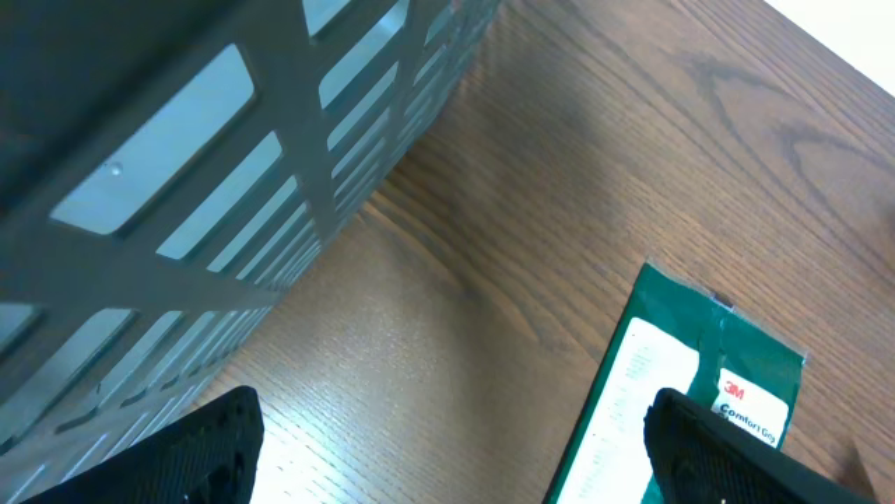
### need to line the fingers up with the green pack at x=688, y=347, which way, left or right?
right

### how far do the fingers have to go forward to get to the green pack at x=688, y=347
Measure in centimeters. Leave out the unit.
17.4

